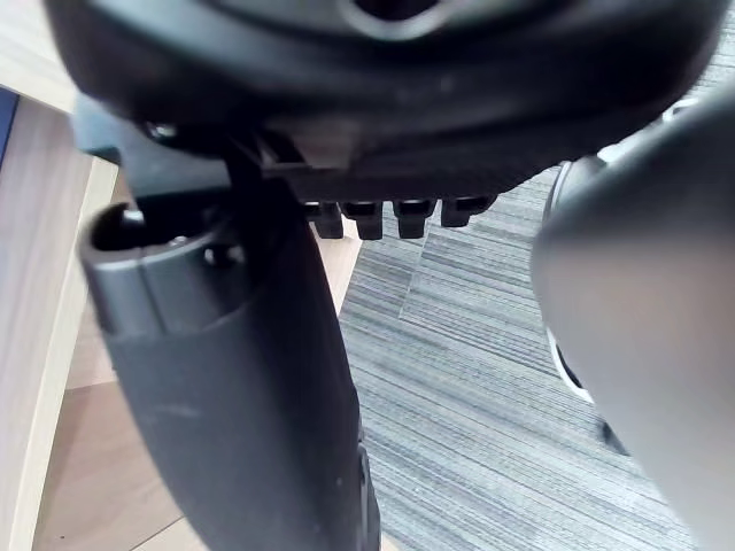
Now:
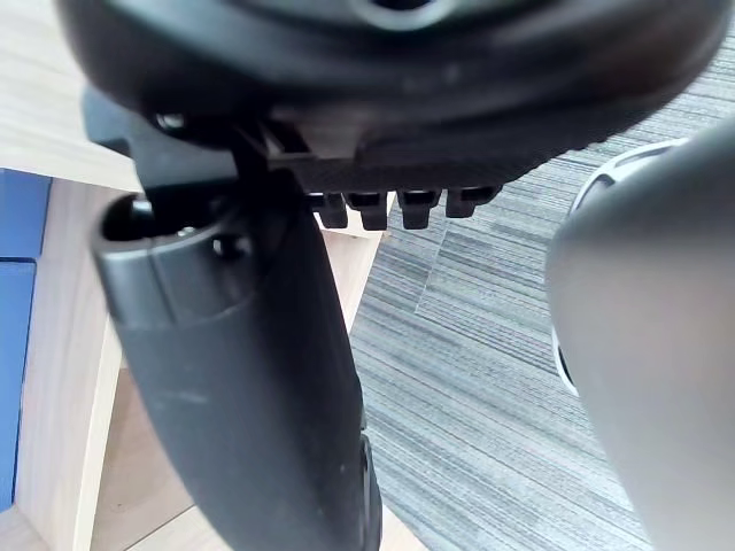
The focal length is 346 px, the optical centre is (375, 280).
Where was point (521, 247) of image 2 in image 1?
[503, 246]
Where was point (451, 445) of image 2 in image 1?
[442, 457]
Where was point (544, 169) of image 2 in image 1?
hidden
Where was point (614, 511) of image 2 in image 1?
[614, 513]
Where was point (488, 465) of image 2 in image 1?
[481, 475]
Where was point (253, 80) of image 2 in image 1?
on the gripper
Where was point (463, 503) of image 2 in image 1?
[456, 521]
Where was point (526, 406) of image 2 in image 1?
[517, 408]
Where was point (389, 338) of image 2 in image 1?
[373, 345]
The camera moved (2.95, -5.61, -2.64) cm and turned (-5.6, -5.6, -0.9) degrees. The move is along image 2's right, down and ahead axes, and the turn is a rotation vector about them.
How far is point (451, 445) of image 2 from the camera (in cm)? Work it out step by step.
In image 1: (442, 457)
Lens distortion: small
With the camera's turn undone = (442, 457) rotated by (5.6, 5.6, 0.9) degrees = (472, 421)
Disparity in y = 421 - 445 = -24 px
Pixels from centre = 421 - 280 = 141 px
Depth = (focal length * move down - pixels from centre * move ahead) / disparity = (346 * (-5.61) - 141 * (-2.64)) / (-24) = (-1941.06 - (-372.24)) / (-24) = -1568.82 / (-24) = 65.4 cm
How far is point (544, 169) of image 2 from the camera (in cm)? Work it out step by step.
In image 1: hidden, so can't triangulate
Depth by eye ≈ 57.0 cm
